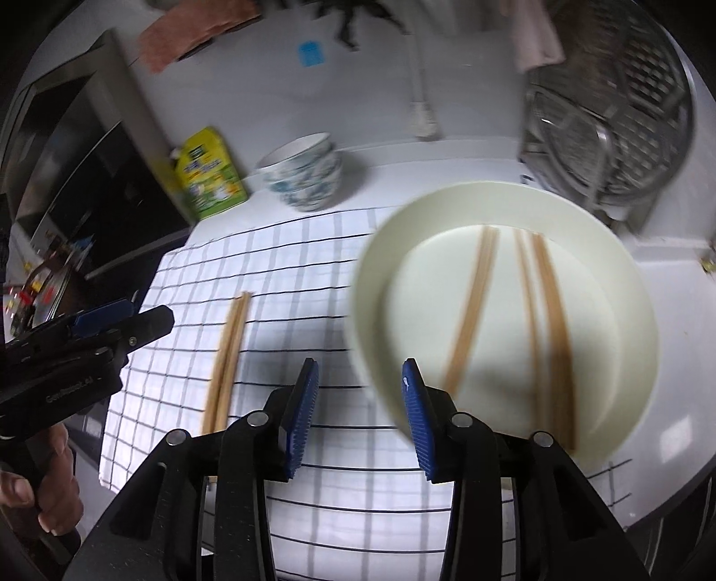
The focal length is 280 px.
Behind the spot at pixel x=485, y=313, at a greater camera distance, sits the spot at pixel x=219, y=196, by 236mm.
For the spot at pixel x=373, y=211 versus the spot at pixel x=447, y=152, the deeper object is the spot at pixel x=447, y=152.
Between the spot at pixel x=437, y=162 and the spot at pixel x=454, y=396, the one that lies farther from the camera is the spot at pixel x=437, y=162.
